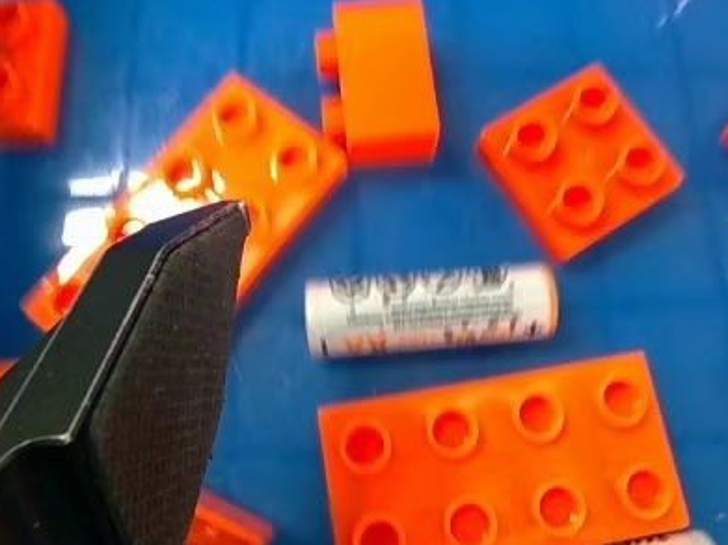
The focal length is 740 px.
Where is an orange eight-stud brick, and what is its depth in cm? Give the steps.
Location: (498, 469)
Edges: (328, 503), (669, 442)
Size in pixels = sqrt((669 - 328)^2 + (503 - 442)^2) = 346 px
Actual size: about 6.0 cm
Distance = focal length * actual size / size in pixels = 740 * 6.0 / 346 = 12.8 cm
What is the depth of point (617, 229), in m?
0.151
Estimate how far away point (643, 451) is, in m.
0.126
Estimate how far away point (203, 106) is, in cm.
14.8
